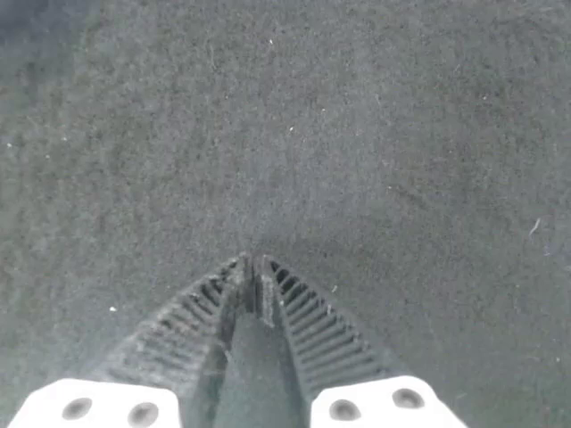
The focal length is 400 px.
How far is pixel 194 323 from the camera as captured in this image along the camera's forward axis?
9.6 centimetres

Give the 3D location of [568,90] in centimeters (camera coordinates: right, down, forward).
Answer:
(11.0, -4.6, 15.5)

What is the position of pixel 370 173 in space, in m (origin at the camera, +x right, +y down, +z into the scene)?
(0.033, -0.014, 0.147)

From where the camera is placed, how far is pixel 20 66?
0.140m

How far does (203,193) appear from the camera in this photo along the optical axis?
0.142 metres

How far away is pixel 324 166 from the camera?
14.6 cm

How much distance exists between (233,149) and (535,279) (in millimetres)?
121

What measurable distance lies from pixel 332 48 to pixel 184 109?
58mm

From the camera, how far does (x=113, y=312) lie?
0.453 ft

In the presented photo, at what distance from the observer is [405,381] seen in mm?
78

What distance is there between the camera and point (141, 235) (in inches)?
5.50

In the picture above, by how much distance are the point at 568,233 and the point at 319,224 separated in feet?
0.309

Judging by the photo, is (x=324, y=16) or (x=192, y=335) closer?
(x=192, y=335)

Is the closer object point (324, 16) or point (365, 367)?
point (365, 367)

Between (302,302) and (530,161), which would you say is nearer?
(302,302)

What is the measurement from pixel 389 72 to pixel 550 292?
100mm

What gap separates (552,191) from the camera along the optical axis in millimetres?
152

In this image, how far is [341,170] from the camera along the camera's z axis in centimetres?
14.6

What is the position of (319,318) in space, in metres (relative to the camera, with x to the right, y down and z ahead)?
(0.010, 0.027, 0.102)

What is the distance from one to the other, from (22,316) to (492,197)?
17.0cm

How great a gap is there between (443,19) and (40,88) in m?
0.148
